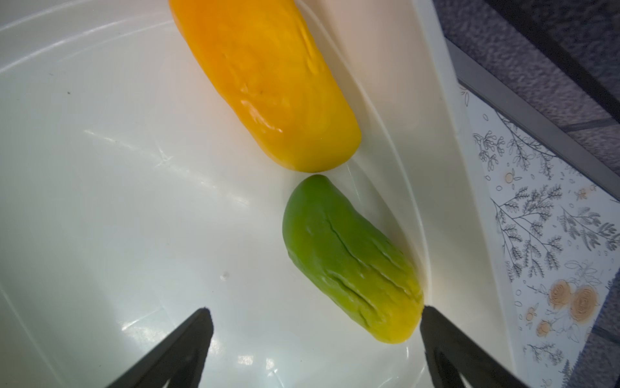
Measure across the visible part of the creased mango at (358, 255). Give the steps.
Actual size ≈ 4.7 cm
Opposite edges: (323, 292), (381, 232)
Size in pixels = √((381 − 323)² + (292 − 232)²) = 83 px
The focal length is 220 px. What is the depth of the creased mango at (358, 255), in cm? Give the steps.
Distance from the camera = focal length × actual size / size in pixels = 220 × 4.7 / 83 = 12.5 cm
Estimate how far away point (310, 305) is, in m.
0.17
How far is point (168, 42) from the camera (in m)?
0.13
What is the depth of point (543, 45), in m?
0.19
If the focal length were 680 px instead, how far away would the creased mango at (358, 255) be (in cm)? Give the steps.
Distance from the camera = focal length × actual size / size in pixels = 680 × 4.7 / 83 = 38.5 cm
